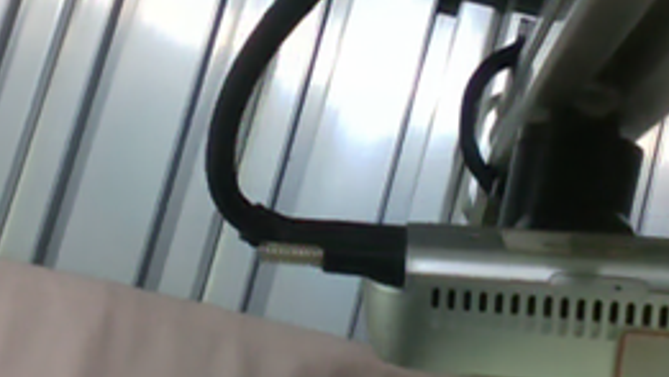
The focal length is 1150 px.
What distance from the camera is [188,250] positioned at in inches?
16.53

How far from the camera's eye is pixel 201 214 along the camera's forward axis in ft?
1.383

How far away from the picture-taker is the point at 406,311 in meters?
0.227

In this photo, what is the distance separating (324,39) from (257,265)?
87mm

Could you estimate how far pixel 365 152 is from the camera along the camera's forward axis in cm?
42.1

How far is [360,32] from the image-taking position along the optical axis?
1.398ft

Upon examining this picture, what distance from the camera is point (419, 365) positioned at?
9.05 inches

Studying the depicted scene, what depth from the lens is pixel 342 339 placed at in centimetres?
40.7

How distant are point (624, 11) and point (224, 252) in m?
0.237

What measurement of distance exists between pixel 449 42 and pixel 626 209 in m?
0.179

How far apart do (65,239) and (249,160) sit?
0.243 ft

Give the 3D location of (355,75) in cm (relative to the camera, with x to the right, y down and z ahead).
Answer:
(0.8, -4.2, 42.5)

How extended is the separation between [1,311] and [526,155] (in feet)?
0.741

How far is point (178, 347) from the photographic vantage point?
0.410 meters

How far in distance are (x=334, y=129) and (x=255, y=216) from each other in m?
0.195

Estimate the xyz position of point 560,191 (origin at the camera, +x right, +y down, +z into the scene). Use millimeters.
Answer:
(49, 0, 257)

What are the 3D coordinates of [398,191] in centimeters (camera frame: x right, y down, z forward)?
(2.3, 0.1, 41.9)

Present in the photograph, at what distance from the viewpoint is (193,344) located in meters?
0.410
